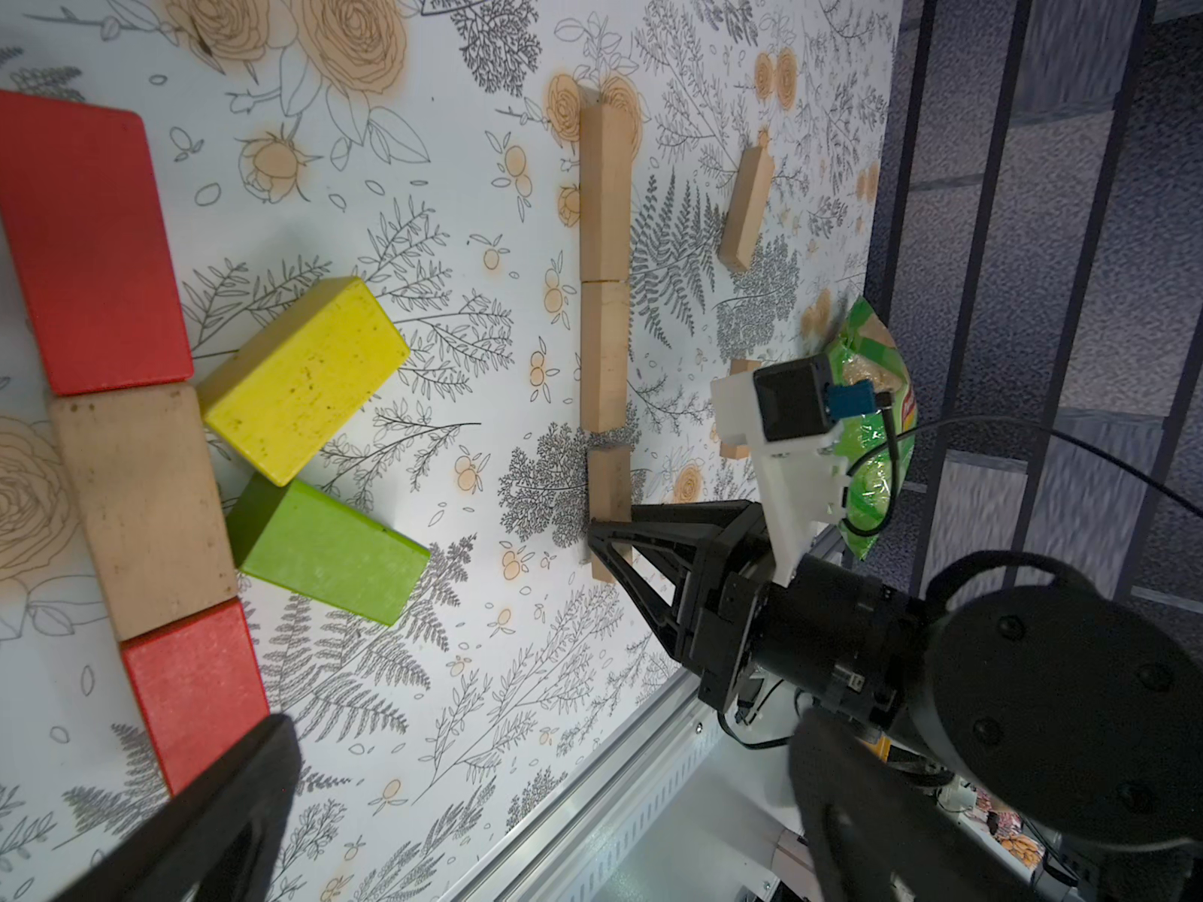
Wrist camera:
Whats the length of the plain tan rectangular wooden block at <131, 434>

5.9 centimetres

